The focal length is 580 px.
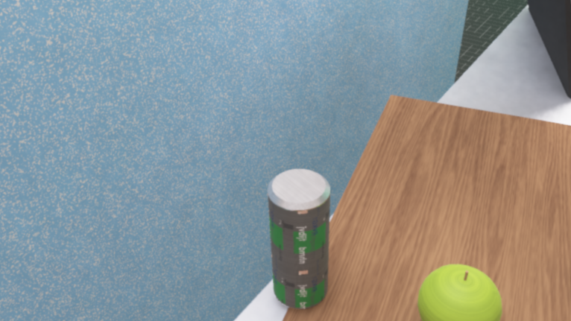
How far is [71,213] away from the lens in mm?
760

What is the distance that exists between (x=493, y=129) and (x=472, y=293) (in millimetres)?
355

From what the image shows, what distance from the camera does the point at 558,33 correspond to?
32.60 inches

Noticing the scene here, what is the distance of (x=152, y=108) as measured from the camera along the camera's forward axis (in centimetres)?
82.0

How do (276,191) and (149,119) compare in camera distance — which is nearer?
(276,191)

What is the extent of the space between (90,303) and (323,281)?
46.3 centimetres

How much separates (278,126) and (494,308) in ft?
2.300

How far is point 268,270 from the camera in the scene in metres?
1.310

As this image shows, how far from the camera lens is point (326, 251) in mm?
517

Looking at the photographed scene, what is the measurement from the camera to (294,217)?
47.2 cm

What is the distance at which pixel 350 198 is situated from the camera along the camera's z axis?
2.208 feet

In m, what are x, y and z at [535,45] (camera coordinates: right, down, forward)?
(0.417, -0.193, 0.971)

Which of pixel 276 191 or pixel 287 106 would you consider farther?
pixel 287 106

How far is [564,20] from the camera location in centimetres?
77.2

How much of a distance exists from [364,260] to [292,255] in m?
0.124

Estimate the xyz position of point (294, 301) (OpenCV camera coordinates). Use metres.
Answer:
(0.008, 0.131, 0.536)
